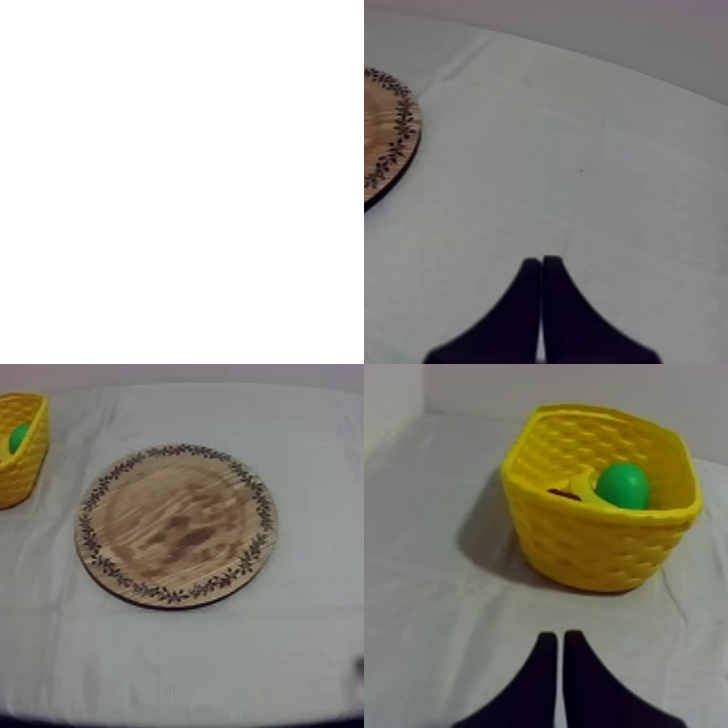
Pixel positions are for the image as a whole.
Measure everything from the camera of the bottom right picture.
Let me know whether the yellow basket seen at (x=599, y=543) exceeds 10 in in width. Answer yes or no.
No.
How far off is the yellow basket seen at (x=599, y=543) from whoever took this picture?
Approximately 12.7 in.
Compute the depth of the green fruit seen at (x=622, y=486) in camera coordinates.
17.3 in from the camera.
